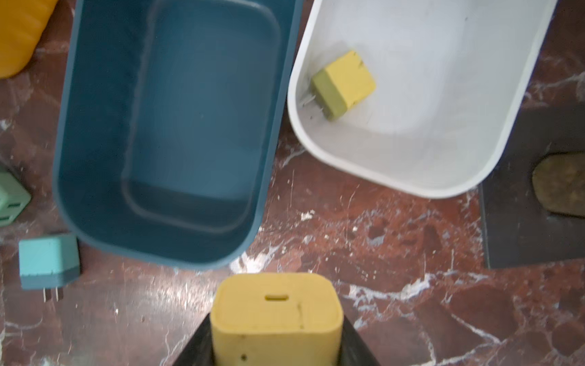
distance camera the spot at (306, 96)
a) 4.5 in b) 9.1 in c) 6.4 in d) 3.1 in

b

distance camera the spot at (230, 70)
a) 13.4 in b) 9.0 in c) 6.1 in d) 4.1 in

b

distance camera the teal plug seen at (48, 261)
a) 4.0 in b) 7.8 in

b

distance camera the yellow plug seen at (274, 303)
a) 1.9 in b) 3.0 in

b

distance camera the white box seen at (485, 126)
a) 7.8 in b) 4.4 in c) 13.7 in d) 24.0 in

a

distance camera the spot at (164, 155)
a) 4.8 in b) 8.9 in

b

